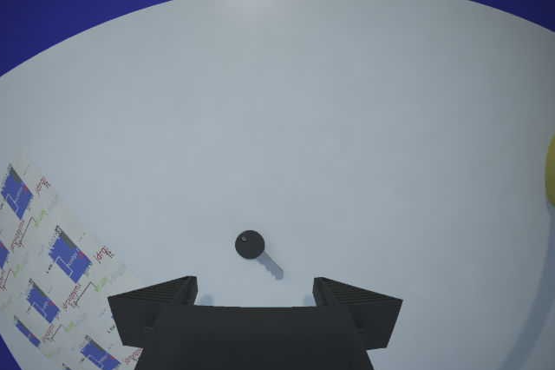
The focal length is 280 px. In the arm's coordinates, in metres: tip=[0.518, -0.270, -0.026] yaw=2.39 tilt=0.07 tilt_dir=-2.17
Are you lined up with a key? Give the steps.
Key: at (257, 251)
Going straight down, the gripper lands at: (256, 258)
Offset right in the picture ~ 0.000 m
Offset up in the picture ~ 0.006 m
Picture right, in the arm's axes = (cos(yaw), sin(yaw)) = (cos(2.39), sin(2.39)) = (-0.731, 0.683)
Picture up, in the arm's axes = (-sin(yaw), cos(yaw)) = (-0.683, -0.731)
Move = offset right * picture right + offset up * picture up = 0.000 * (-0.731, 0.683) + 0.006 * (-0.683, -0.731) = (-0.004, -0.004) m
Goal = tip + move = (0.518, -0.270) + (-0.004, -0.004) = (0.514, -0.274) m
Length of the move = sqrt((-0.004)**2 + (-0.004)**2) = 0.006 m
Lined up (within 0.02 m)? 0.006 < 0.02, so yes
